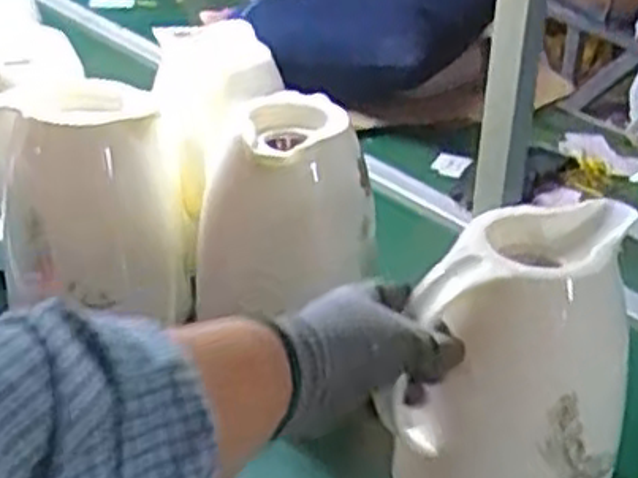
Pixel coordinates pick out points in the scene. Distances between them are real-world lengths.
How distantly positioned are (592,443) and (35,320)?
0.367 meters

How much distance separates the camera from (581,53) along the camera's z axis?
8.890 feet

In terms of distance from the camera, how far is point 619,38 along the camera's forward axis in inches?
97.74

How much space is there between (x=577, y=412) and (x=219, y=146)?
0.369 metres

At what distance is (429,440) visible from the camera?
600 mm

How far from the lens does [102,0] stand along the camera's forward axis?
1.292m

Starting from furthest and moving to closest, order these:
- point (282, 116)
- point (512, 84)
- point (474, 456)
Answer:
point (512, 84) → point (282, 116) → point (474, 456)

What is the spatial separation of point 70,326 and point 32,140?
0.404 m

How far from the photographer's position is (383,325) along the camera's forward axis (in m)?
0.500

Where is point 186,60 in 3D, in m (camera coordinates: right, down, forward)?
(-0.110, -0.148, 0.838)

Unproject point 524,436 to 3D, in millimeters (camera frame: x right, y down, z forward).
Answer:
(123, 118, 583)

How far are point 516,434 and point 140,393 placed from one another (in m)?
0.298

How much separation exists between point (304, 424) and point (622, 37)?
2198 mm

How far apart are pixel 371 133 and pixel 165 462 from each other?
0.765m

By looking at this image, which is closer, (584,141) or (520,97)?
(520,97)

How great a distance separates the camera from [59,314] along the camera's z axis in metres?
0.360

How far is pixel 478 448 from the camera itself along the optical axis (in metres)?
0.595

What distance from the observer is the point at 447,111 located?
112.2 centimetres

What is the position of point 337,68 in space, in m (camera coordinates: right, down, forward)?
(0.020, -0.179, 1.052)

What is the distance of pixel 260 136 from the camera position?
720mm

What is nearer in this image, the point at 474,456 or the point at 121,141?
the point at 474,456

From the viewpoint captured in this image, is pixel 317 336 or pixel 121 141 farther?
pixel 121 141

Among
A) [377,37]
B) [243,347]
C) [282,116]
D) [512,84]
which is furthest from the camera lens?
[377,37]
